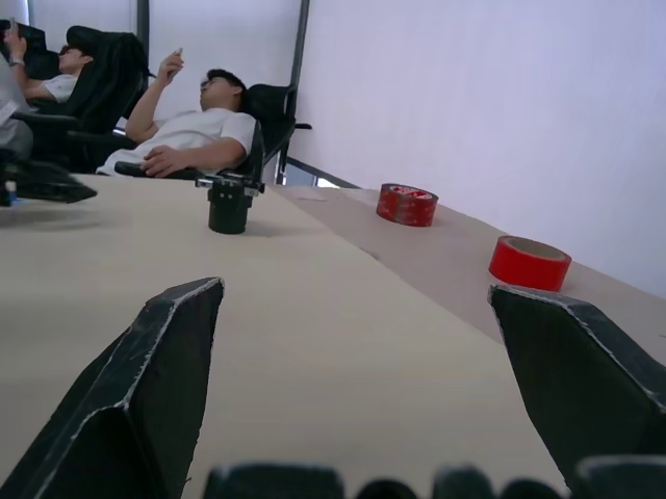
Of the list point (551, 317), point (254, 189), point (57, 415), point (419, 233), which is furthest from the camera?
point (419, 233)

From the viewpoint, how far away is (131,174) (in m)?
1.099

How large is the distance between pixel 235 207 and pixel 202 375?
423mm

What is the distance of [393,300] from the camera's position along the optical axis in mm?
414

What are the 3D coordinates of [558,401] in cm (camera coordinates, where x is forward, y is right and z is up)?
(7.8, 4.3, -2.9)

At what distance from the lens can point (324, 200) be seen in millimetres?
759

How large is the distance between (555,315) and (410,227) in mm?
627

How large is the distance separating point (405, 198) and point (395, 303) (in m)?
0.320

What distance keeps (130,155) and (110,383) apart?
1384 millimetres

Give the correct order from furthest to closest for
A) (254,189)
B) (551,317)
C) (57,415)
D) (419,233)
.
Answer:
(419,233), (254,189), (551,317), (57,415)

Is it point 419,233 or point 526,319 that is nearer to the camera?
point 526,319

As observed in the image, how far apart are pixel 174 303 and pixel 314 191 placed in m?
0.740

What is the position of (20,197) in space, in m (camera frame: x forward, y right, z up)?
(0.445, -0.349, 0.060)

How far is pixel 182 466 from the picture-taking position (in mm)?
74

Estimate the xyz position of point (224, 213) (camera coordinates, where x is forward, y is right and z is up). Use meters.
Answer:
(0.493, -0.135, 0.045)

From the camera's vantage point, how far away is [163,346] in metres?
0.067

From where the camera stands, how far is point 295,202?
0.711 meters

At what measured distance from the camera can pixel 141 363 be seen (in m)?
0.062

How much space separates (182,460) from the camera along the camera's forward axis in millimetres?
74

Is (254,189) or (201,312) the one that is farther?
(254,189)

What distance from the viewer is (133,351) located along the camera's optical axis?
2.53 inches

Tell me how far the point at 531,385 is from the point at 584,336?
0.073 ft

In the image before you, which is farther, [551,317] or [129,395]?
[551,317]
